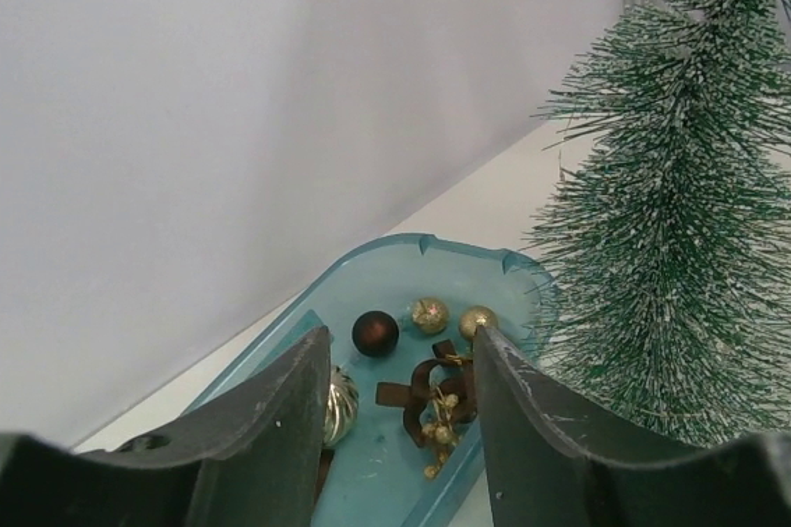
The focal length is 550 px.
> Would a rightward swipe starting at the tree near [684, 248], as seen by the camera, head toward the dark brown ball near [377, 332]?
no
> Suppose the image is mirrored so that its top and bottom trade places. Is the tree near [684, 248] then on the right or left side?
right
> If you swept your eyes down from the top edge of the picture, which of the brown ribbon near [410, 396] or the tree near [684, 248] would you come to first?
the tree
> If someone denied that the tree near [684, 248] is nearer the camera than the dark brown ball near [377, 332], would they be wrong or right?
wrong
